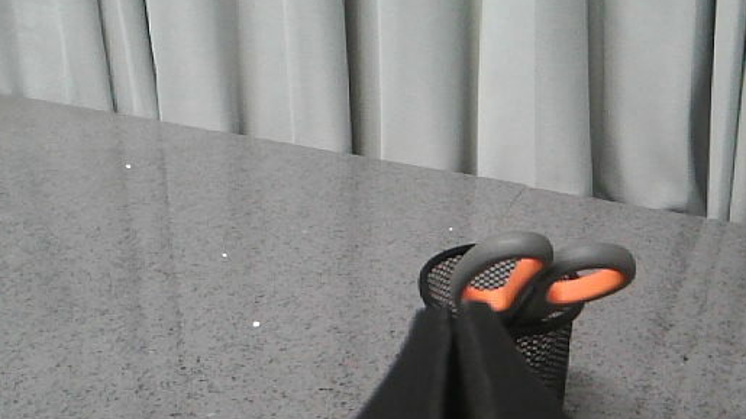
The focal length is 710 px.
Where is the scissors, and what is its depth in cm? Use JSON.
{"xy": [546, 280], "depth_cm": 29.4}
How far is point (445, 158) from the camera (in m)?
0.81
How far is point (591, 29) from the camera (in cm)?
73.0
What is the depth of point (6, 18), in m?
0.97
